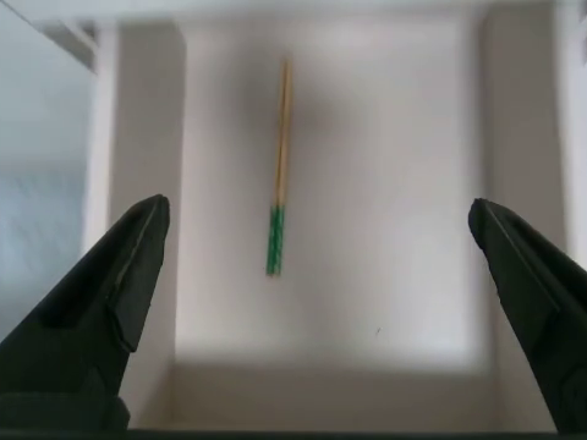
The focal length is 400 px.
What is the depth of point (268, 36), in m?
0.43
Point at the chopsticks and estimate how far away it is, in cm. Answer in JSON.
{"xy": [279, 171], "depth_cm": 42.2}
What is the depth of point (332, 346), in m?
0.39
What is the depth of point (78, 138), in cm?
49.7
